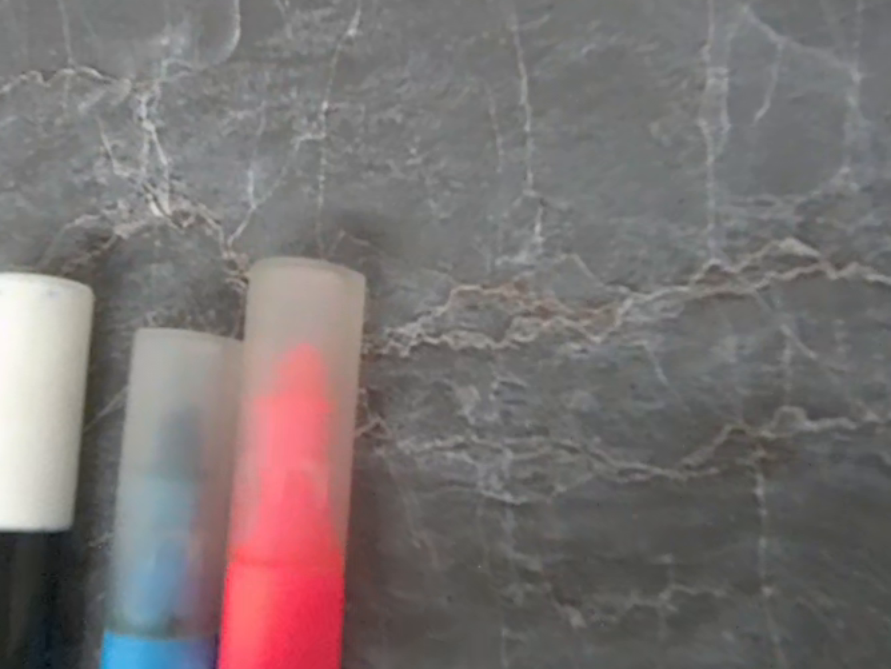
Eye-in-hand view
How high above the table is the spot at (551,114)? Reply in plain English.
The spot at (551,114) is 0.0 cm above the table.
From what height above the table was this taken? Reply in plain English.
The camera is 11.9 cm above the table.
